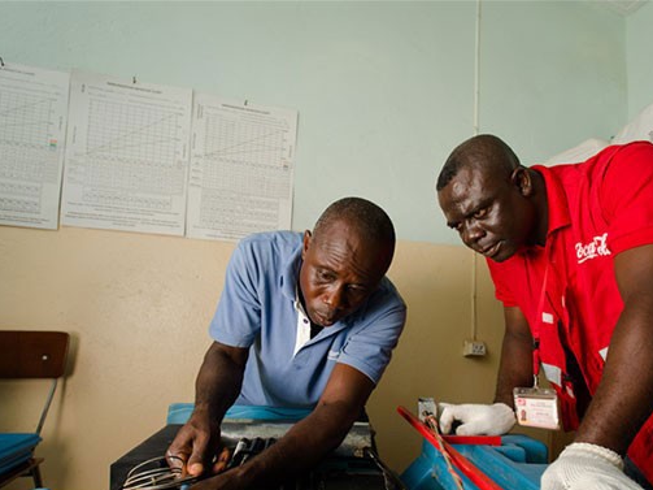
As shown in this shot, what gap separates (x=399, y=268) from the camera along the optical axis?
1.98m

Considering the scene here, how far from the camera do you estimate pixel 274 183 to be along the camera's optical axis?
1910 millimetres

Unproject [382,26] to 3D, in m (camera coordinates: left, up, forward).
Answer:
(-0.27, 1.04, 2.10)

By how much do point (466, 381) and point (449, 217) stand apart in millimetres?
1164

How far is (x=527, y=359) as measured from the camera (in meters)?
1.39

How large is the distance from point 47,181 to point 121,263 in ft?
1.32

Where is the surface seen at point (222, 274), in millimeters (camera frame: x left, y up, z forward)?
(424, -122, 1828)

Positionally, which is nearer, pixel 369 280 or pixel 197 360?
pixel 369 280

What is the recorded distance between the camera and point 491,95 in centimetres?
220

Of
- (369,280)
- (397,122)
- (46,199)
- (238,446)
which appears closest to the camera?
(238,446)

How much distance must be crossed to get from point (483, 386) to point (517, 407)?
1.14 m

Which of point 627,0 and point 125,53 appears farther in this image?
point 627,0

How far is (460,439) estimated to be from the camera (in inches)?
34.7

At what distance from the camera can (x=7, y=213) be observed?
1.66m

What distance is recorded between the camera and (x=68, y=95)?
68.9 inches

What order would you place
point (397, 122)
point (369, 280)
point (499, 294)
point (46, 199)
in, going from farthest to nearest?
point (397, 122), point (46, 199), point (499, 294), point (369, 280)

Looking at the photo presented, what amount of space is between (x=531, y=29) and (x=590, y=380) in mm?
1963

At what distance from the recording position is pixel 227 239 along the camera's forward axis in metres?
1.84

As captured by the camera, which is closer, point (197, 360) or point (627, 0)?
point (197, 360)

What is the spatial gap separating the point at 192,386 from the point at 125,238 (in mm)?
636

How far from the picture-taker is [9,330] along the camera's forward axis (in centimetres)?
163

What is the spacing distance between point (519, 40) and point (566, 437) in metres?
1.93

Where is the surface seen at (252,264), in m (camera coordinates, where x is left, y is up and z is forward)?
(0.19, -0.05, 1.18)
